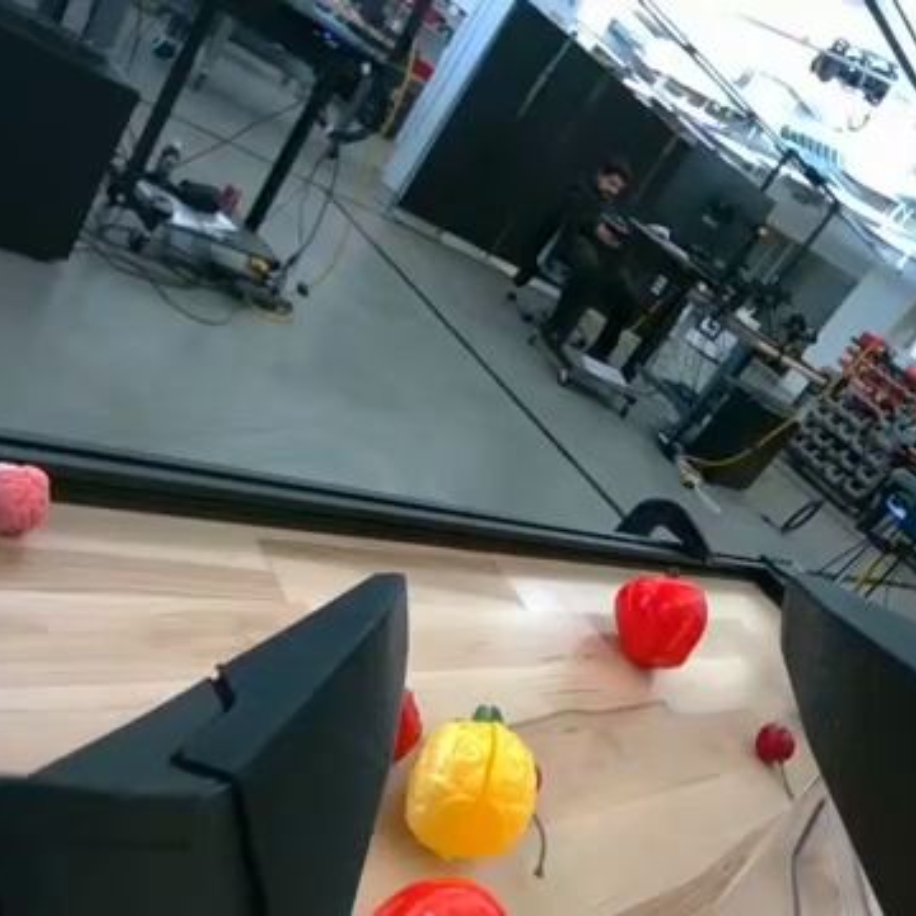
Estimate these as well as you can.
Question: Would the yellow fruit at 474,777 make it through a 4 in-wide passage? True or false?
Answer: true

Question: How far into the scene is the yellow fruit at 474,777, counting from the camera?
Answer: 0.281 m

